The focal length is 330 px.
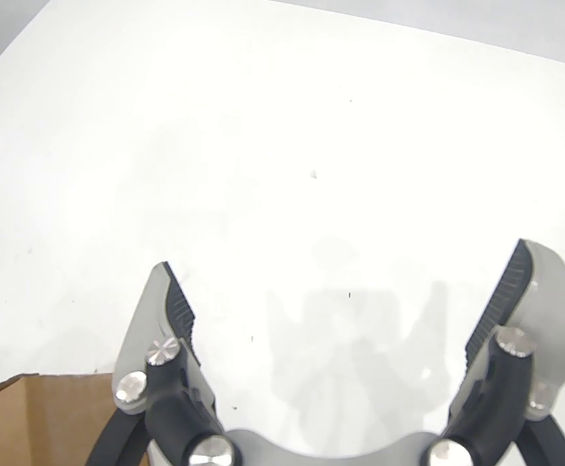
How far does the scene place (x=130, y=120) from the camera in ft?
1.193

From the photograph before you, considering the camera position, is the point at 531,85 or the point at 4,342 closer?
the point at 531,85

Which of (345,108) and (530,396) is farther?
(345,108)

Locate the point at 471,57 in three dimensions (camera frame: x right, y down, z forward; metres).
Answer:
(0.175, -0.163, 0.280)

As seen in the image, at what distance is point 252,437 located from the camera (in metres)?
0.061

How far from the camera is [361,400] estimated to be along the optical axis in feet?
0.674

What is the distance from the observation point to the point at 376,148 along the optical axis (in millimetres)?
271

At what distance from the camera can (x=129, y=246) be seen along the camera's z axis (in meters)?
0.302

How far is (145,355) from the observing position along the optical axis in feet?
0.286

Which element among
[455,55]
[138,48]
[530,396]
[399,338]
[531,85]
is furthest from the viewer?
[138,48]

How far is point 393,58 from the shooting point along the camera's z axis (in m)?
0.302

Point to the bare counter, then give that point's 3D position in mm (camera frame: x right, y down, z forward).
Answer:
(317, 104), at (36, -121, 306)

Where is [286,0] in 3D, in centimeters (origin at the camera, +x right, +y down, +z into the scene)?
(2.9, -103.4, 145.3)

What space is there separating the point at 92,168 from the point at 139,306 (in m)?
0.303

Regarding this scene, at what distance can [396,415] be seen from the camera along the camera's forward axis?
19.6 cm

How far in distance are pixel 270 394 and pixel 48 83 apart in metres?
0.462

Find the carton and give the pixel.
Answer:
(21, 442)

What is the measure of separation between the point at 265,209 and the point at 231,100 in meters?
0.131

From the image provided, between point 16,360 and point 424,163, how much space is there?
0.389m
